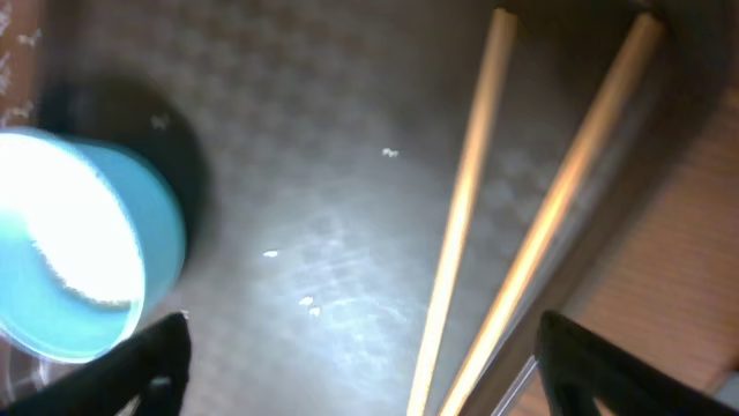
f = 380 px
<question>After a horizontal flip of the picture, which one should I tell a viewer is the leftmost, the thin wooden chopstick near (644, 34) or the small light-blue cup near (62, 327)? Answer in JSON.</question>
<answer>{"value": "the thin wooden chopstick"}</answer>
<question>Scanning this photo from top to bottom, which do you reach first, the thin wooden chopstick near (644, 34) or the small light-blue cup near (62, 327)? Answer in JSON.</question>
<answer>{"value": "the thin wooden chopstick"}</answer>
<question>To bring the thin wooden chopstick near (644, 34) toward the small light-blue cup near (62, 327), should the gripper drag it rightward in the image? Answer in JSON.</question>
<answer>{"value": "no"}</answer>
